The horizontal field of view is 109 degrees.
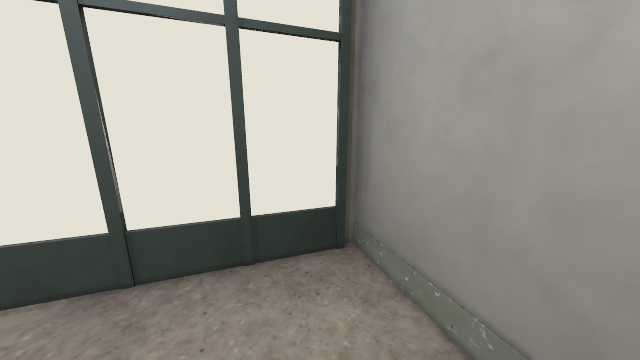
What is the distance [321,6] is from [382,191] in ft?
3.46

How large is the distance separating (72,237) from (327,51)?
5.174 feet

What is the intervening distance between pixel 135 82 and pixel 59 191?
23.44 inches

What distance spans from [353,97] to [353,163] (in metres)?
0.41

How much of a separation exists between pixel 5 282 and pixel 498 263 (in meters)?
1.98

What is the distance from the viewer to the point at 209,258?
1292mm

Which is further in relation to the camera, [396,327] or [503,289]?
[396,327]

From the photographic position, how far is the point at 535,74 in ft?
1.96

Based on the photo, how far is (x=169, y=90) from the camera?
1.09m

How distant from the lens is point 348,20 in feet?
4.15

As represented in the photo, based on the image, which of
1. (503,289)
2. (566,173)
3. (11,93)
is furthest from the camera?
(11,93)

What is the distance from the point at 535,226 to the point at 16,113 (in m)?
1.89

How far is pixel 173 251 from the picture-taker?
1.22 m

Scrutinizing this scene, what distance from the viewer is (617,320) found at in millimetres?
495

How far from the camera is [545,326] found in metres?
0.62

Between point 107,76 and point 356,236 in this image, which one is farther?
point 356,236

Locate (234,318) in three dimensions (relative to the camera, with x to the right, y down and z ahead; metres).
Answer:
(-0.370, 0.599, 0.992)

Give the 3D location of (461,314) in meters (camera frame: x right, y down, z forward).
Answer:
(0.521, 0.495, 0.845)

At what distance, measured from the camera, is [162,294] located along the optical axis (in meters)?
1.13

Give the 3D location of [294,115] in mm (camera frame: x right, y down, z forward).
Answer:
(-146, -368, 1309)

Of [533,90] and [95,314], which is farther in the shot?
[95,314]

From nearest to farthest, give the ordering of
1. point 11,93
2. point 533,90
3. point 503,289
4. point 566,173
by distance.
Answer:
1. point 566,173
2. point 533,90
3. point 503,289
4. point 11,93

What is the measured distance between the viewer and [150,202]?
1158 mm
